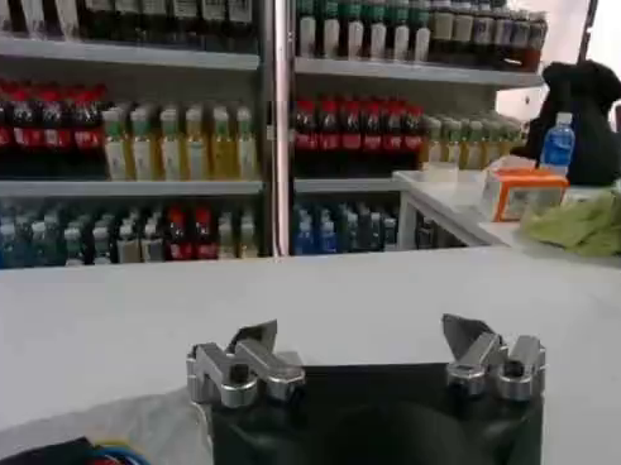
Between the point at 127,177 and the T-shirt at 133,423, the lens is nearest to the T-shirt at 133,423.
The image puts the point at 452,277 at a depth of 21.9 inches.
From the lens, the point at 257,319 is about 17.9 inches away.
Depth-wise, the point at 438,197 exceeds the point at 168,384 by 23.6 inches.
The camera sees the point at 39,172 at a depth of 48.7 inches.
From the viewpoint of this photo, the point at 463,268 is 23.0 inches away.
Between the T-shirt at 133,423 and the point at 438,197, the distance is 31.6 inches.
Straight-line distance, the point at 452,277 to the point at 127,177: 40.8 inches.
